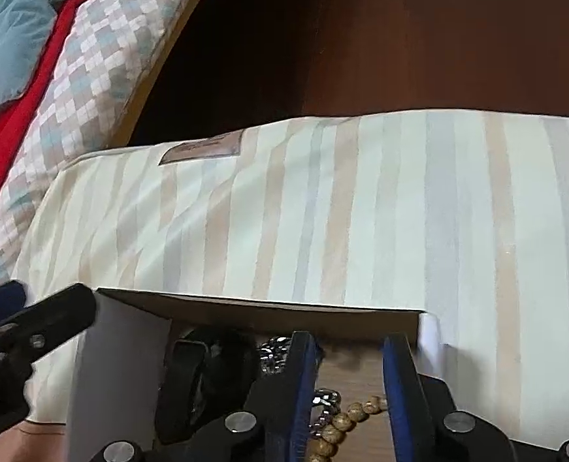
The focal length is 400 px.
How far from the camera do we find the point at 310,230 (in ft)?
0.807

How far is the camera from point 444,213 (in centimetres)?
21.3

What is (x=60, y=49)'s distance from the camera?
536 millimetres

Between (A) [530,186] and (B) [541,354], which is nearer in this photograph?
(B) [541,354]

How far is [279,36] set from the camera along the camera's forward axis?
111.6 centimetres

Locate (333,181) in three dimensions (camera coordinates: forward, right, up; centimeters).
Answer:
(25.2, 3.1, 3.2)

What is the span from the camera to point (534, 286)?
0.575ft

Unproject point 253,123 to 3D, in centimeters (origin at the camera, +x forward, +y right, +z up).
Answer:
(98.8, -8.1, 26.8)

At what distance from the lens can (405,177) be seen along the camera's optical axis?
233 mm

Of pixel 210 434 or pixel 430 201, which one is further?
pixel 430 201

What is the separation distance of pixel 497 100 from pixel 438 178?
67.6 centimetres

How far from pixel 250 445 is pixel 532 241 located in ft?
0.593

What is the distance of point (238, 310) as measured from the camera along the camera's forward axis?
179 mm

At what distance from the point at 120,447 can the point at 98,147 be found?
0.491 meters

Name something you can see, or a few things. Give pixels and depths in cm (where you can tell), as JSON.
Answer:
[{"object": "striped cushion", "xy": [449, 224], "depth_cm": 20.9}, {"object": "black watch", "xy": [195, 380], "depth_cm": 18.3}, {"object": "wooden bead bracelet", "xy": [325, 459]}]

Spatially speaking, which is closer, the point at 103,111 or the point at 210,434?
the point at 210,434

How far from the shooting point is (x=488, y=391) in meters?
0.167

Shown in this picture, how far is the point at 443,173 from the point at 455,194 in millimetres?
16
